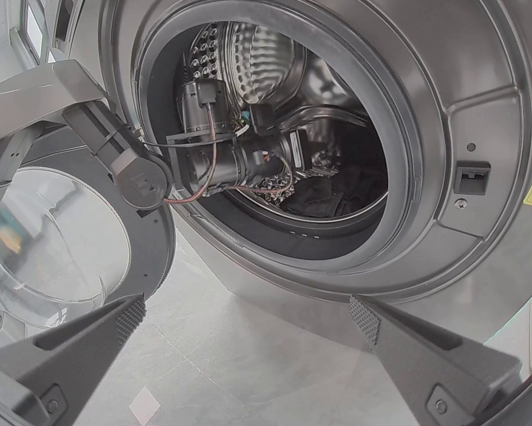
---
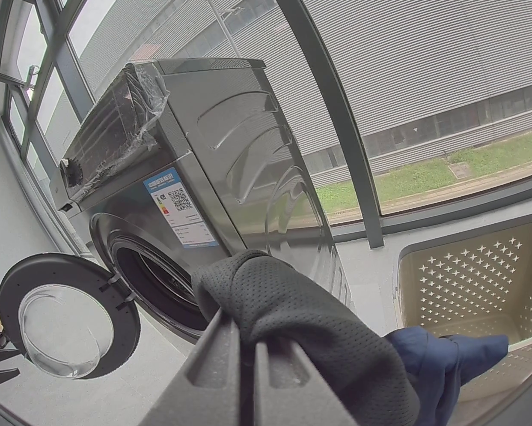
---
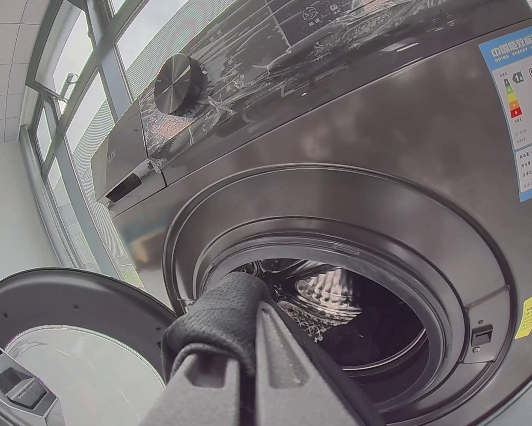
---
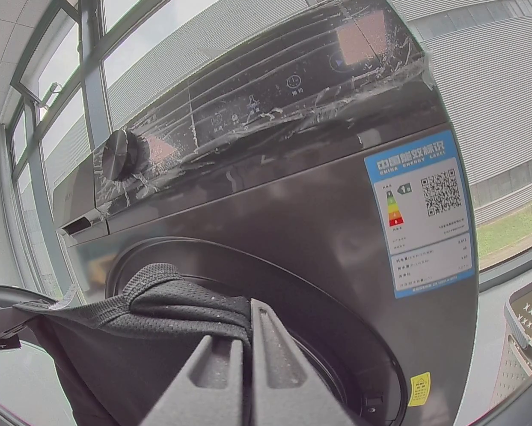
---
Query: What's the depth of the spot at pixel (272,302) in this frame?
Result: approx. 0.204 m
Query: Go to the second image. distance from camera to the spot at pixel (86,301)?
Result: approx. 0.493 m
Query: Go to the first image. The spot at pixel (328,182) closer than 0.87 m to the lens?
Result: yes
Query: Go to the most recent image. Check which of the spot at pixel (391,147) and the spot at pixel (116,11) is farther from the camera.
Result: the spot at pixel (116,11)
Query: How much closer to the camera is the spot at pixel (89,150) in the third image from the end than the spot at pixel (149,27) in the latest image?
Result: 0.731 m
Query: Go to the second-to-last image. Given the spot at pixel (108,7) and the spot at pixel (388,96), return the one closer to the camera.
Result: the spot at pixel (388,96)
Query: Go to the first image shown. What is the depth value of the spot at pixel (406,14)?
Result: approx. 0.071 m
